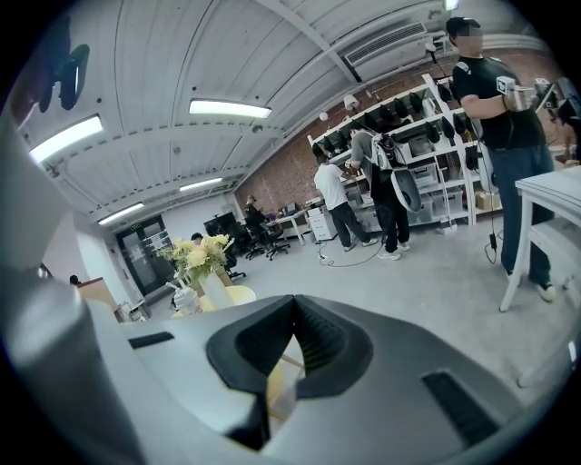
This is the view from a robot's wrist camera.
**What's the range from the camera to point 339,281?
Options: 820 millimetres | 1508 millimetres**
1508 millimetres

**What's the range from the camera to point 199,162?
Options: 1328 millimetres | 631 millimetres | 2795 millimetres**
2795 millimetres

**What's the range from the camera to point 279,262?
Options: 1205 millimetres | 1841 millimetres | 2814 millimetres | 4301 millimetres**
2814 millimetres

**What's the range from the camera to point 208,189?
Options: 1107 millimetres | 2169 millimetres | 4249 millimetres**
4249 millimetres

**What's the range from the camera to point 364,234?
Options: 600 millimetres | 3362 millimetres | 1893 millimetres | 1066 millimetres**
1893 millimetres

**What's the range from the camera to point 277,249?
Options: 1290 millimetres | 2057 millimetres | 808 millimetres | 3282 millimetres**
3282 millimetres

